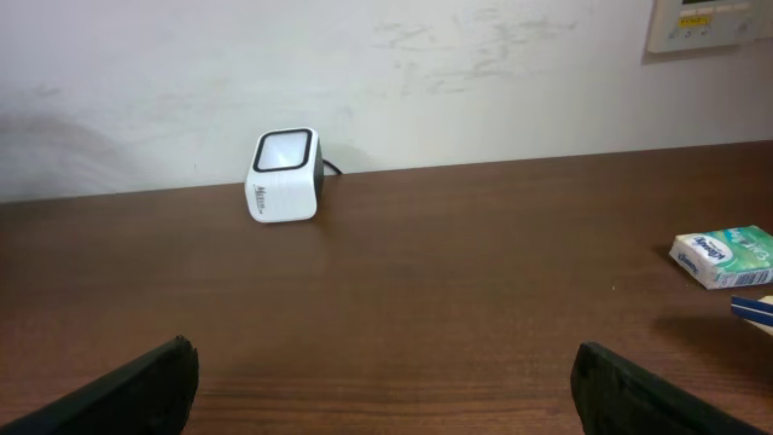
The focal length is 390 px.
(1) Does the small green box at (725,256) lie on the left-hand or right-hand side of the gripper?
Solution: Right
(2) how far in front of the tool tip is the scanner, along the approach
(Unit: cm) No need to be exact.
Solution: 40 centimetres
(3) For the scanner, what's the left/right correction for the gripper, in cm? No need to be exact.
Solution: 12 centimetres to the left
(4) What advance is still needed to bring the fingertips level with the small green box, in cm? No need to be exact.
Solution: 21 centimetres
